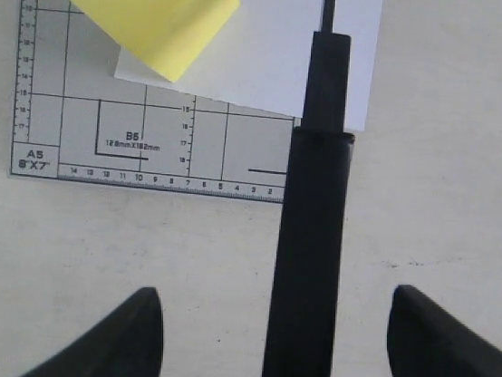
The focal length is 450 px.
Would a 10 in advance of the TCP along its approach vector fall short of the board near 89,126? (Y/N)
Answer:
N
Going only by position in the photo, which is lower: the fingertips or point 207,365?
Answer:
point 207,365
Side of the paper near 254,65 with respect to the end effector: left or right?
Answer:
left
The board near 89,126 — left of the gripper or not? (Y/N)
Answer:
Y
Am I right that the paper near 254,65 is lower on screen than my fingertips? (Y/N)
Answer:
N
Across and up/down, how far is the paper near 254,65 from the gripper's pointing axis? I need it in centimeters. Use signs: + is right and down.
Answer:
[-1.1, -5.3]
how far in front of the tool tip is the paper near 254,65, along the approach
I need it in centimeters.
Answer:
16.9
